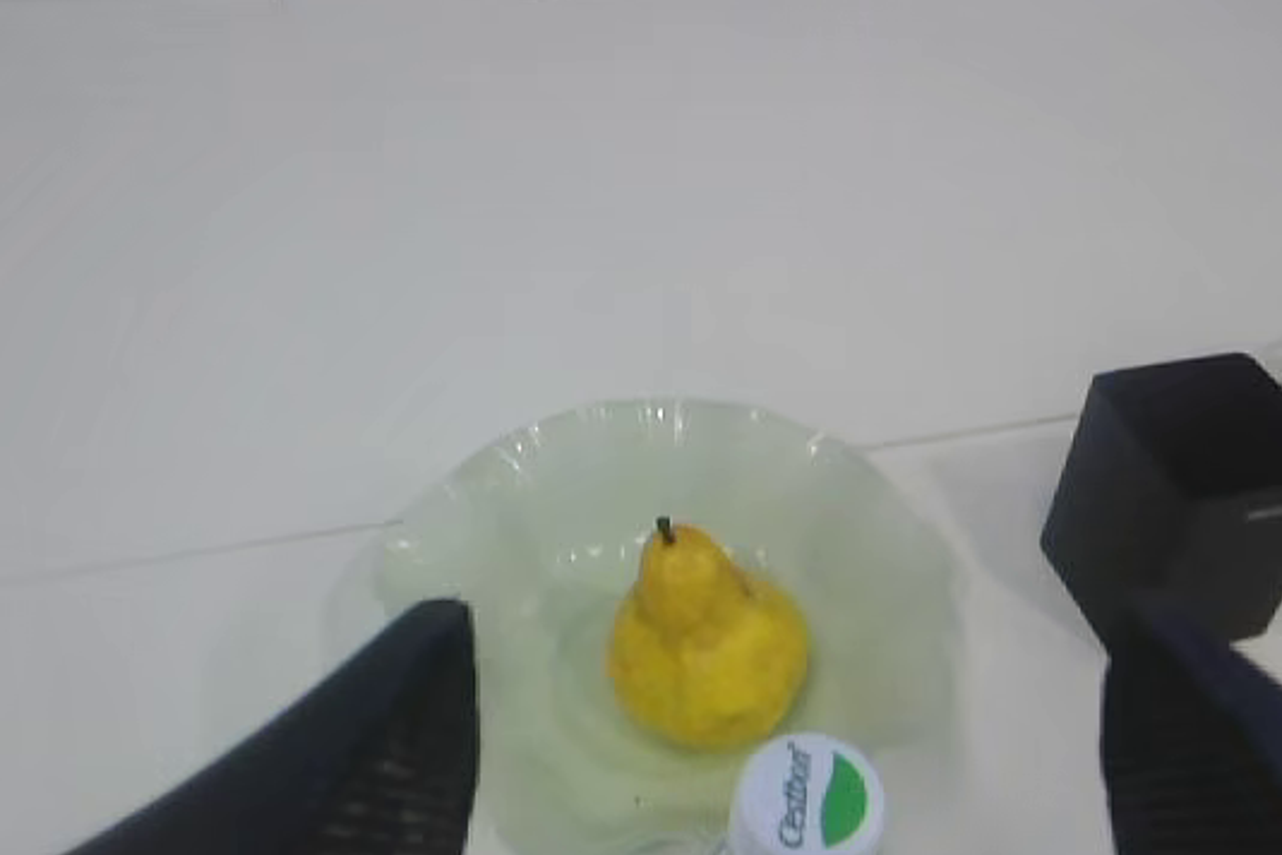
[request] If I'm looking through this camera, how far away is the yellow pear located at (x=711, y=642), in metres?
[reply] 0.414 m.
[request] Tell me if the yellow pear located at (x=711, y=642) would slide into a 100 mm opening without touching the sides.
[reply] Yes.
